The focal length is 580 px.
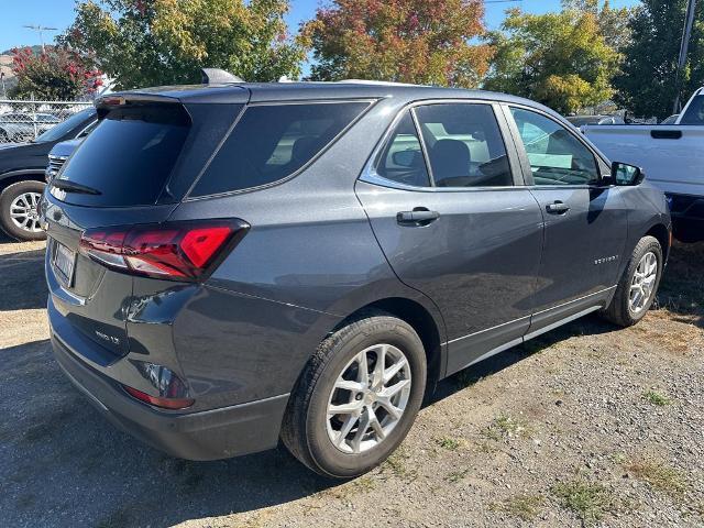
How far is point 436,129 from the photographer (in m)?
3.10

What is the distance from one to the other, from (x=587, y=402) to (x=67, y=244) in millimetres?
3080

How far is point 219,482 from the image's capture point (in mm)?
2857

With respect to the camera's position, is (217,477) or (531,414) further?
(531,414)

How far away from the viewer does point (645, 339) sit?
4.54 metres

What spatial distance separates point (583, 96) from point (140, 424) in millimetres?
31093

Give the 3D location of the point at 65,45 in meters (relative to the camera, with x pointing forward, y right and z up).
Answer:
(11.20, -5.57, 4.25)

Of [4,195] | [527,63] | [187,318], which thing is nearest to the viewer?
[187,318]

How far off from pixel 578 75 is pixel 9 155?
93.5ft

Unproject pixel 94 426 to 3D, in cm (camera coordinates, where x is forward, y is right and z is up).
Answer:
(332, -149, -94)

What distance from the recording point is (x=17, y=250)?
730 centimetres

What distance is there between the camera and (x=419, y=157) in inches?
117

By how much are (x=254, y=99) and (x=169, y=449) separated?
4.93 ft

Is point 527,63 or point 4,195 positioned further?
point 527,63

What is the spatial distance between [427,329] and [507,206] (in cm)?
86

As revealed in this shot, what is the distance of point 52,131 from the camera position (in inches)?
314

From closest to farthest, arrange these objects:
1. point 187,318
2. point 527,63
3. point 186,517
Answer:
point 187,318, point 186,517, point 527,63

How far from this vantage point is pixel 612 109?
37.4 metres

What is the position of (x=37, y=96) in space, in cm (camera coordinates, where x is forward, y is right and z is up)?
(3109, -1696, 906)

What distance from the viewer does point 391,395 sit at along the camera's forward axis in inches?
112

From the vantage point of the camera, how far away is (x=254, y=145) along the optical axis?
95.7 inches

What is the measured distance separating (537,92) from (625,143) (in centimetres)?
2569

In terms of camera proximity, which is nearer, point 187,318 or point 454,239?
point 187,318
